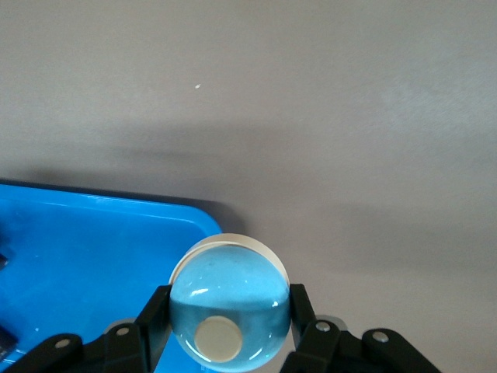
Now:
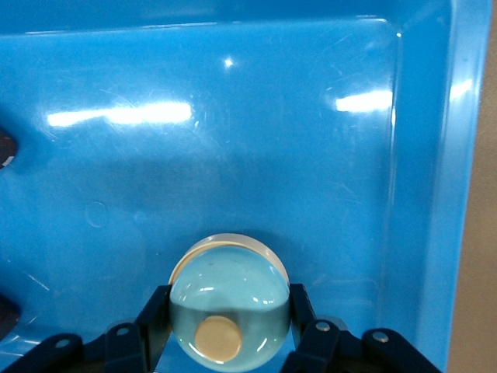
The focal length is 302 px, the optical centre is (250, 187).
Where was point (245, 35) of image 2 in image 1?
[135, 221]
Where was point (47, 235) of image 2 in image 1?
[34, 302]
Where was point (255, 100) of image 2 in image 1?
[140, 252]
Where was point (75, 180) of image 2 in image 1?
[50, 276]
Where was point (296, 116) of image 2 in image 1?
[160, 262]
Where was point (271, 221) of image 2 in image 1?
hidden
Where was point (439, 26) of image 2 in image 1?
hidden
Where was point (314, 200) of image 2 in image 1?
hidden
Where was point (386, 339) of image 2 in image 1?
on the gripper
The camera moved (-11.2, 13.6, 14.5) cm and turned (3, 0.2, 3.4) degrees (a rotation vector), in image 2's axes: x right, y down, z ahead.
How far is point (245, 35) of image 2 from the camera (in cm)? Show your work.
Same point in image 1: (135, 221)
Lens distortion: small
Without the rotation = (135, 221) rotated by (-3, -0.2, -3.4) degrees = (136, 244)
Parallax in y = 244 - 35 = 209 px
Pixels from centre = 244 - 187 = 57 px
Depth = (focal length * move down - pixels from centre * move ahead) / parallax = (302 * 13.6 - 57 * 14.5) / 209 = (4107.2 - 826.5) / 209 = 3280.7 / 209 = 15.7 cm
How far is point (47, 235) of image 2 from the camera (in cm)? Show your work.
Same point in image 1: (34, 302)
Lens distortion: small
Without the rotation = (34, 302) rotated by (-3, -0.2, -3.4) degrees = (35, 334)
Parallax in y = 334 - 235 = 99 px
Pixels from centre = 334 - 187 = 147 px
Depth = (focal length * move down - pixels from centre * move ahead) / parallax = (302 * 13.6 - 147 * 14.5) / 99 = (4107.2 - 2131.5) / 99 = 1975.7 / 99 = 20.0 cm
